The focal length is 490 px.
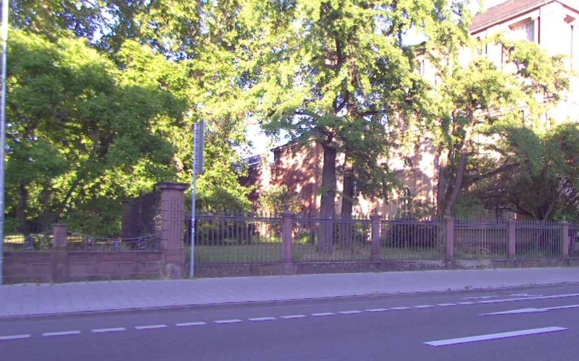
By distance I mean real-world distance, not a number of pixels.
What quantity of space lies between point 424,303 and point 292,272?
19.4ft

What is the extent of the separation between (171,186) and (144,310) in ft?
18.3

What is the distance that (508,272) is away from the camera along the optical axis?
1791cm

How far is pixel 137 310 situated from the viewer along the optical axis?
965 centimetres

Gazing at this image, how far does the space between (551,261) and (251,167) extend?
3544 cm

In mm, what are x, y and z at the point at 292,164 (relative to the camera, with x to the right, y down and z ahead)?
(260, -1472, 49185)

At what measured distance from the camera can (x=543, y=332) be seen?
24.4ft

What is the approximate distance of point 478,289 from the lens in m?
14.4

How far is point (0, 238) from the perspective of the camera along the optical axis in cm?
1277

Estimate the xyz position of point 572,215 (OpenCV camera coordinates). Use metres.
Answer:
(14.05, 1.70, 24.39)

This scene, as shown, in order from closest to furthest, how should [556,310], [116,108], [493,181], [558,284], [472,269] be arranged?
[556,310] → [116,108] → [558,284] → [472,269] → [493,181]

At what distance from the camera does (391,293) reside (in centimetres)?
1282

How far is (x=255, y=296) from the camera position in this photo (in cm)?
1117

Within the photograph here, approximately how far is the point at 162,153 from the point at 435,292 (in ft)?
29.3

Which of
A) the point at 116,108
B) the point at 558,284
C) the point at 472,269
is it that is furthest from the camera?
the point at 472,269

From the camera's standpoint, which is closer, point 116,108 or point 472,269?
point 116,108

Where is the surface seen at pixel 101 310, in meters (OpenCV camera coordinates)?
(-3.61, 2.41, 9.36)

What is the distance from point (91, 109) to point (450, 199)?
17668 millimetres

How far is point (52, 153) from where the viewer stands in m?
14.3

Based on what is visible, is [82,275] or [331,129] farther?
[331,129]

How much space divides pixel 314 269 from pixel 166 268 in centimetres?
506

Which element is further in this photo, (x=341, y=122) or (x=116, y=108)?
(x=341, y=122)

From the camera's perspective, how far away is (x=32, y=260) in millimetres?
12988
